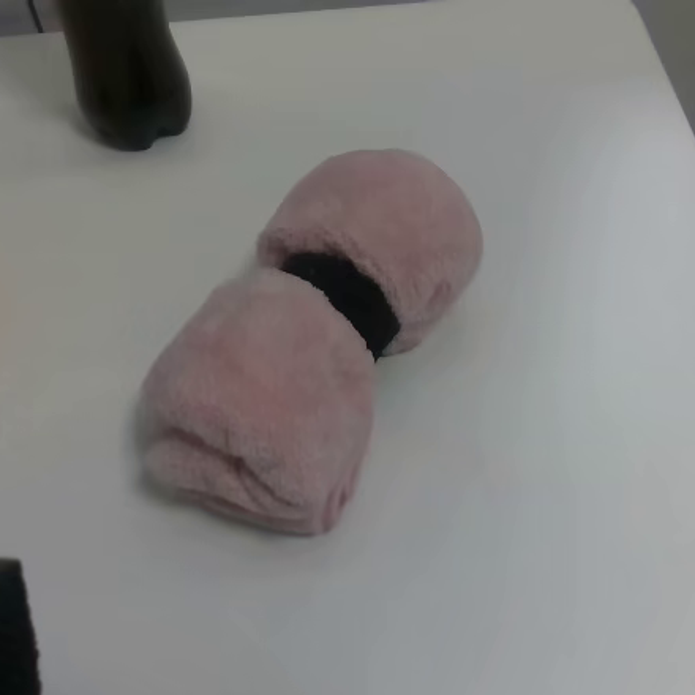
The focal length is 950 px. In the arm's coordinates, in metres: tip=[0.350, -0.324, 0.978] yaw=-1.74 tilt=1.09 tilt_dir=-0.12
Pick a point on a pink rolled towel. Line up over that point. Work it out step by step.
Pink rolled towel: at (310, 334)
Spot straight below the gripper: below the picture
Offset right in the picture: about -0.060 m
Offset up in the picture: about 0.199 m
Picture right, in the arm's axes = (cos(yaw), sin(yaw)) = (cos(-1.74), sin(-1.74)) = (-0.168, -0.986)
Picture up, in the arm's axes = (-sin(yaw), cos(yaw)) = (0.986, -0.168)
Move = offset right * picture right + offset up * picture up = -0.060 * (-0.168, -0.986) + 0.199 * (0.986, -0.168) = (0.206, 0.026) m
New position = tip + move = (0.350, -0.324) + (0.206, 0.026) = (0.556, -0.298) m
Distance to move = sqrt(0.206^2 + 0.026^2) = 0.208 m
Lined up already (within 0.02 m)? 0.208 >= 0.02, so no
